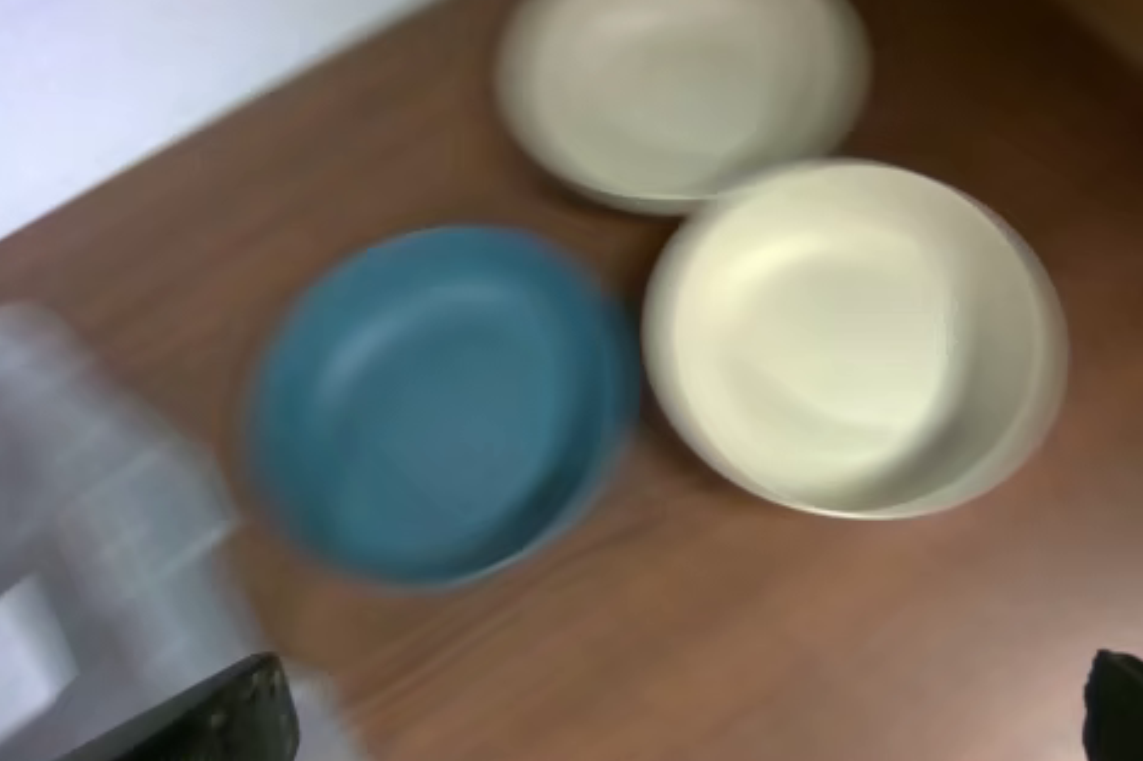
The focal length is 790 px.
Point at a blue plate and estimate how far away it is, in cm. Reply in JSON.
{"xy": [448, 385], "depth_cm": 46.4}
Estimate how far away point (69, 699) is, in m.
0.423
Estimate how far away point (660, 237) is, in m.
0.492
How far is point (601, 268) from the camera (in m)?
0.488
